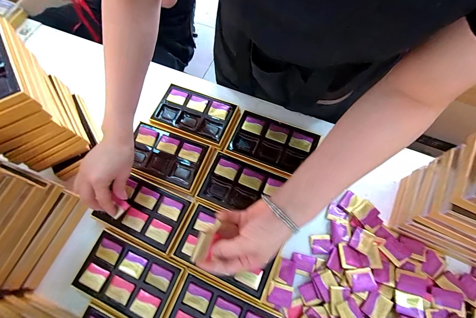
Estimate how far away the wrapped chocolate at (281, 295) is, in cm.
38.8
